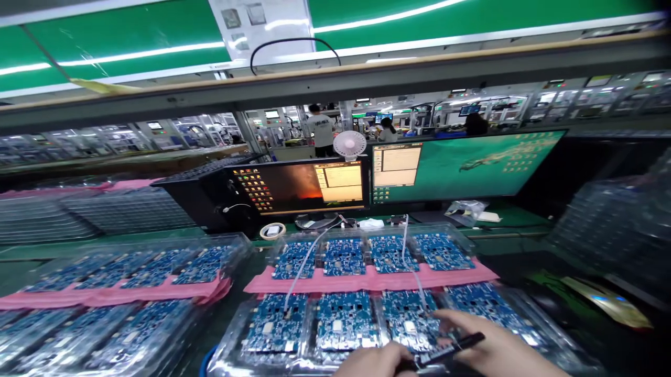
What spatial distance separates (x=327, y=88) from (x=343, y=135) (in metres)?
0.165

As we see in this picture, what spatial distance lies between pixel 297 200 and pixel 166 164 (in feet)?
3.319

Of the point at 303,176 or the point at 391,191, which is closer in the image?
the point at 303,176

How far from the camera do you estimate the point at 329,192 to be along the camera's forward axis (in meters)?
0.606

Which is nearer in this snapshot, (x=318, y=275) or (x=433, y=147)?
(x=318, y=275)

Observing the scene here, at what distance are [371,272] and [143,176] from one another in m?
1.531

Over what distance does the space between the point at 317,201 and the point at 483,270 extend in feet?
1.743

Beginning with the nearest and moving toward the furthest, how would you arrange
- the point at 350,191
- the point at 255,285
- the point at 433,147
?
the point at 255,285
the point at 433,147
the point at 350,191

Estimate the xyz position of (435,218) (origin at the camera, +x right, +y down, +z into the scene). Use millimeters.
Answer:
(365, 157, 652)

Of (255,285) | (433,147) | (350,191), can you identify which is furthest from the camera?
(350,191)

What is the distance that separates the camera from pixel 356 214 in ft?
2.676

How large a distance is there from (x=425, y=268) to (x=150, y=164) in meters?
1.588

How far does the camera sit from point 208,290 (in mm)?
389

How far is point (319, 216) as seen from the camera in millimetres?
729

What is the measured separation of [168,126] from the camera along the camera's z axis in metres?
3.505

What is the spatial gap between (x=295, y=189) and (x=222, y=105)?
0.578 meters

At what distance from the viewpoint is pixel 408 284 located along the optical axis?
1.249 feet

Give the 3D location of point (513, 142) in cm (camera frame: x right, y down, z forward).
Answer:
(50.9, -18.0, 49.6)

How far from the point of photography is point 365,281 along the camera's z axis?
392mm

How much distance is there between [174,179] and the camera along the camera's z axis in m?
0.461

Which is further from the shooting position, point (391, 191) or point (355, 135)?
point (391, 191)

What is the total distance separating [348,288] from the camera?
38.2 cm

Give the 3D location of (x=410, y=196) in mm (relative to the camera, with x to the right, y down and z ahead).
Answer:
(257, 42, 628)
